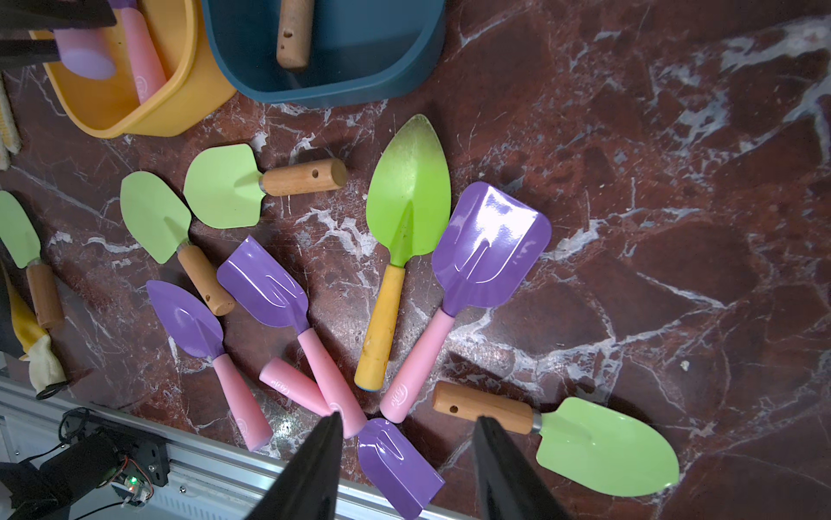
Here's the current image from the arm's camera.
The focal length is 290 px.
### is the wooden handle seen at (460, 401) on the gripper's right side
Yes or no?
Yes.

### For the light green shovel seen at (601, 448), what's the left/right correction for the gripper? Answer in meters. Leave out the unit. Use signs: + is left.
-0.158

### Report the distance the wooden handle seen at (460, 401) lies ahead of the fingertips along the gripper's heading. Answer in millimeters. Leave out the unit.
101

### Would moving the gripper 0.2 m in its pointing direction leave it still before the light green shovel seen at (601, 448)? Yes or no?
No.

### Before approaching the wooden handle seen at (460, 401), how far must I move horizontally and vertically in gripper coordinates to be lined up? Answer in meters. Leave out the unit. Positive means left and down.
(-0.042, 0.111)

